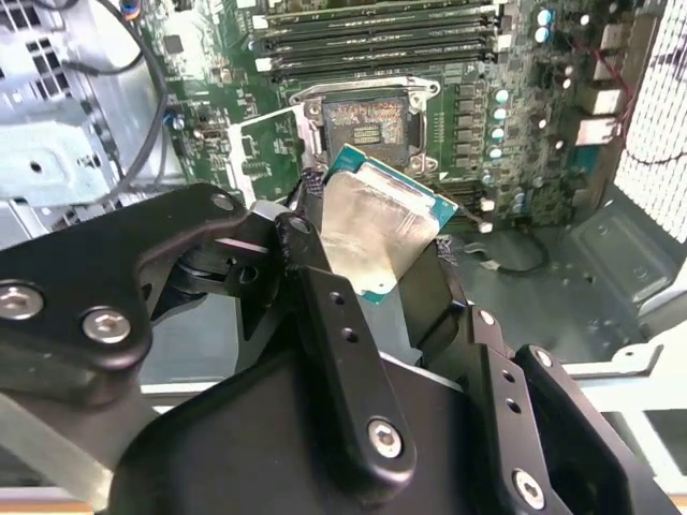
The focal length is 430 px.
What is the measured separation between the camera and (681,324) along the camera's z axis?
211 millimetres

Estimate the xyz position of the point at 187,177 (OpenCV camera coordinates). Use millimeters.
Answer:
(-120, -61, 330)

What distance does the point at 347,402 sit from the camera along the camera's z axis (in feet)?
0.209

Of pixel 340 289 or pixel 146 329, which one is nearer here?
pixel 146 329

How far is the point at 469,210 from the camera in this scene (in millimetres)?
336

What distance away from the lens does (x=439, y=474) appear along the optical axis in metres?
0.068

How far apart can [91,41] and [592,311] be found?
1.226 feet

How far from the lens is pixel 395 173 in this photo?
139 mm

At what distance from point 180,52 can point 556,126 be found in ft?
0.858

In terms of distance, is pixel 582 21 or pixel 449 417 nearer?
pixel 449 417

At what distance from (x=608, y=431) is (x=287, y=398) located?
7.3cm

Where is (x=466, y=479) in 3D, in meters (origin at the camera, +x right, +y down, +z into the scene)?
(0.021, 0.037, 0.071)

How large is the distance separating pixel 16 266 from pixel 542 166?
33.1 cm

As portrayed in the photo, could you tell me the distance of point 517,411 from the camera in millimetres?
84

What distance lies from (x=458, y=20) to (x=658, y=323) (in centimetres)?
20.7

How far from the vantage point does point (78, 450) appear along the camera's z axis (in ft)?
0.178

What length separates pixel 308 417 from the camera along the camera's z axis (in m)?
0.067

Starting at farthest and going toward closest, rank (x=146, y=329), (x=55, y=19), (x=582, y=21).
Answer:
1. (x=55, y=19)
2. (x=582, y=21)
3. (x=146, y=329)

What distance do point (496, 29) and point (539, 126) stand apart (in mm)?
72

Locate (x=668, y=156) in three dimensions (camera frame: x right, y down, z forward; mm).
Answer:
(178, -54, 230)

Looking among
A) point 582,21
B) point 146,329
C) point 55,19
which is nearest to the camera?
point 146,329

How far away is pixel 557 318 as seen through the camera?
0.266 metres

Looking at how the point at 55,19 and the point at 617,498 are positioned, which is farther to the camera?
the point at 55,19
